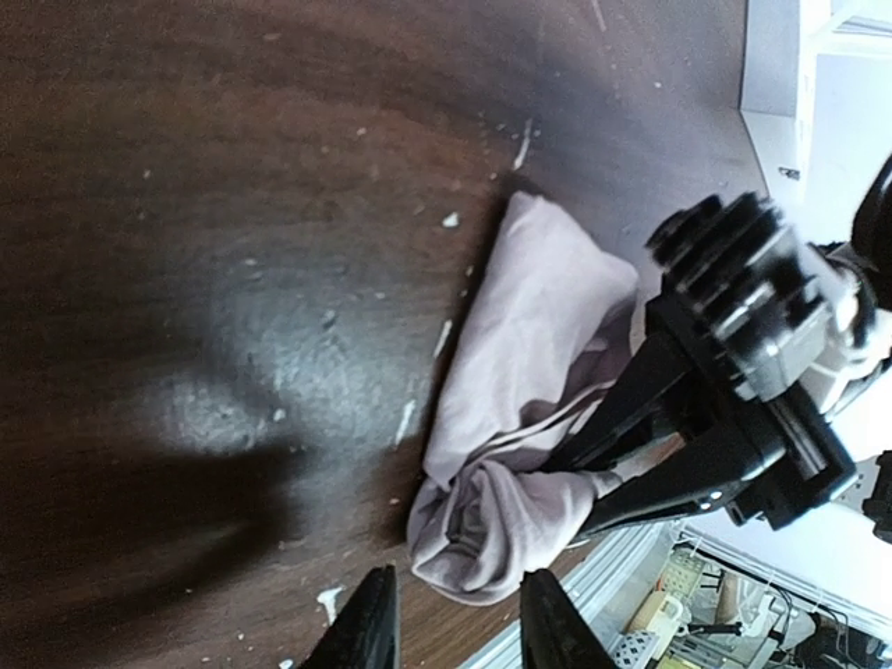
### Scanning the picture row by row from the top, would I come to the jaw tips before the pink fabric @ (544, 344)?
No.

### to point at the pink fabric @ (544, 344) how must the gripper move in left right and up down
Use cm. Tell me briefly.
Correction is 2.4 cm right and 2.8 cm up.

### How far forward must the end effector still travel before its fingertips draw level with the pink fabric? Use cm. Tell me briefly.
Something like 6.5 cm.

